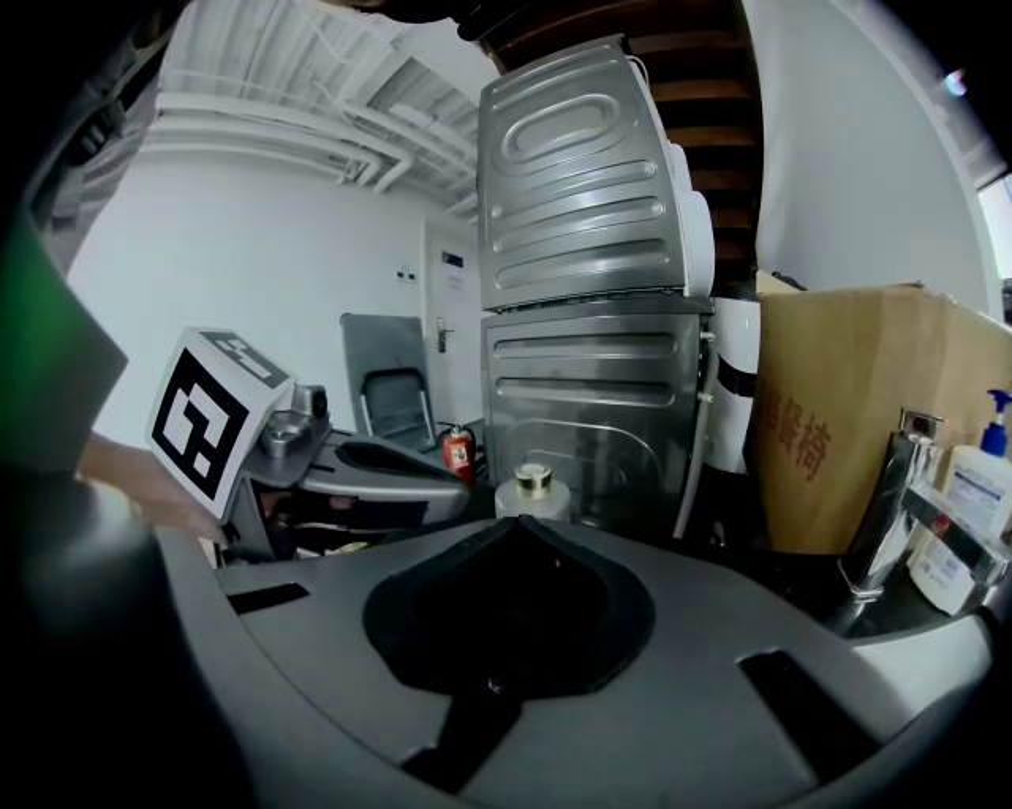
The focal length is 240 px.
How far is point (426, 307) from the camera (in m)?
1.98
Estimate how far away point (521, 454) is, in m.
0.61
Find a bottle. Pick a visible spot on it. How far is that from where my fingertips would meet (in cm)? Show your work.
Where the fingertips would meet: pixel (500, 514), depth ≈ 10.7 cm
Bottle: pixel (532, 493), depth ≈ 18.7 cm
Ahead = object depth - fingertip depth = 18.7 - 10.7 = 8.0 cm
Right of the fingertips ≈ 2.1 cm
Down from the fingertips ≈ 2.1 cm
Straight-line distance = sqrt(ahead^2 + right^2 + down^2) = sqrt(8.0^2 + 2.1^2 + 2.1^2) = 8.5 cm
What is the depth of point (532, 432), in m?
0.58
